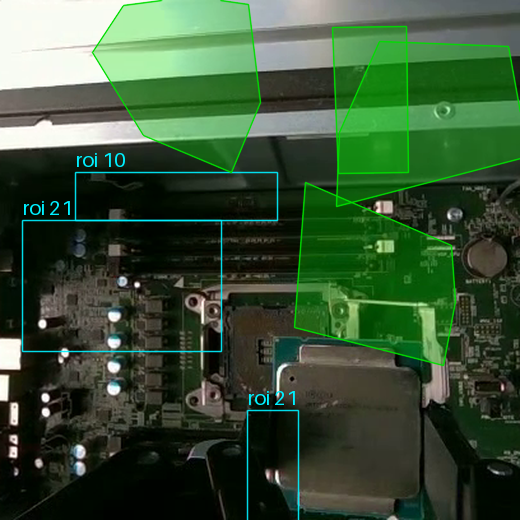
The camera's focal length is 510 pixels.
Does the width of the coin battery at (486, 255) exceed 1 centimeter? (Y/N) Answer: Y.
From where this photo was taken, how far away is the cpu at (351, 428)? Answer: Approximately 14.6 centimeters.
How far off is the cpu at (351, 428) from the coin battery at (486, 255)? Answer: Approximately 15.9 centimeters.
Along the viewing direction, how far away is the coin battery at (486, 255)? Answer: Approximately 26.4 centimeters.
